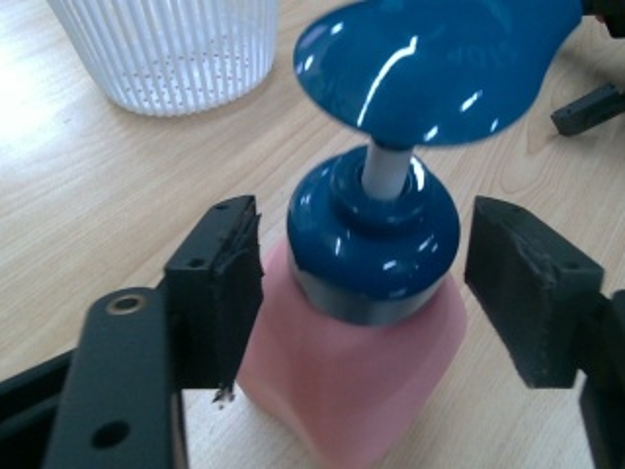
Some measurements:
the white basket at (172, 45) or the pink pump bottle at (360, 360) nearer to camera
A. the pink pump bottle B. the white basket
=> A
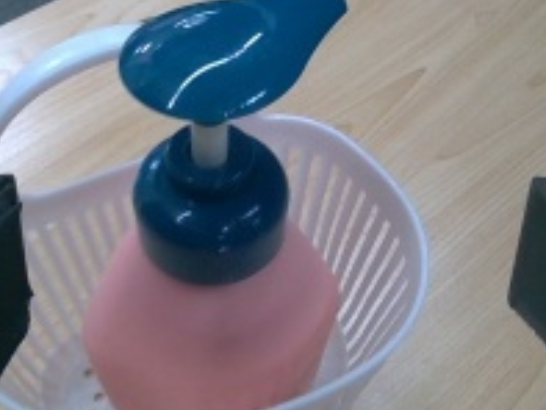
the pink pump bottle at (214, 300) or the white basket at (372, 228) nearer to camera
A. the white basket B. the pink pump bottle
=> B
